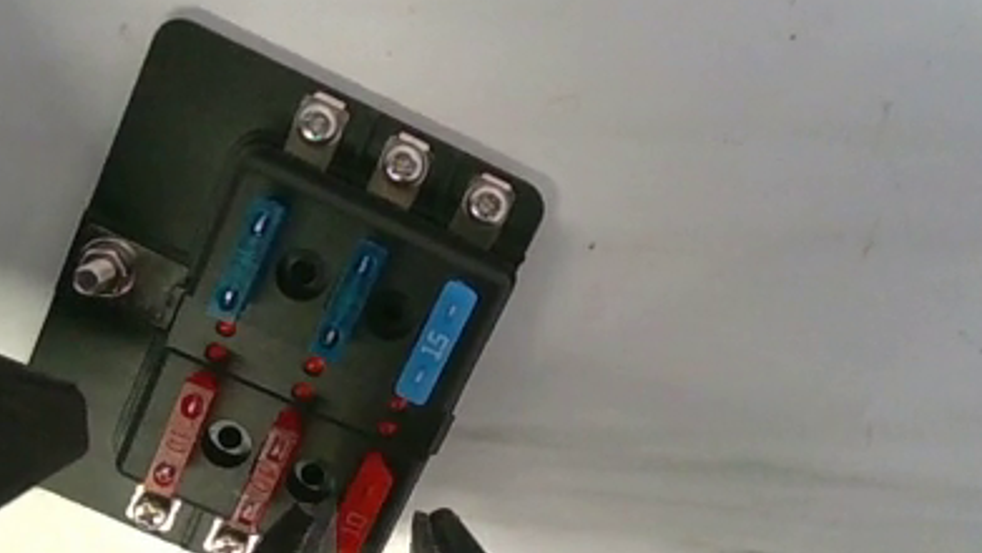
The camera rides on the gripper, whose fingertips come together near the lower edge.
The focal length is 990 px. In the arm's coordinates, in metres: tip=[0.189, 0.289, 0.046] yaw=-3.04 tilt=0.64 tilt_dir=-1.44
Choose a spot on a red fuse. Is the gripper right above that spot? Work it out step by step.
Red fuse: at (372, 483)
Going straight down, the gripper lands at: (359, 482)
Gap right in the image ≈ 0.002 m
Gap up in the image ≈ 0.000 m
Image right, in the arm's axes = (cos(yaw), sin(yaw)) = (cos(-3.04), sin(-3.04)) = (-0.995, -0.101)
Image up, in the arm's axes = (-sin(yaw), cos(yaw)) = (0.101, -0.995)
Move = gap right × image right + gap up × image up = 0.002 × (-0.995, -0.101) + 0.000 × (0.101, -0.995) = (-0.002, 0.000) m
Target = tip + move = (0.189, 0.289) + (-0.002, 0.000) = (0.187, 0.289) m
Length of the move = √((-0.002)² + 0.000²) = 0.002 m
Lined up (within 0.02 m)? 0.002 < 0.02, so yes
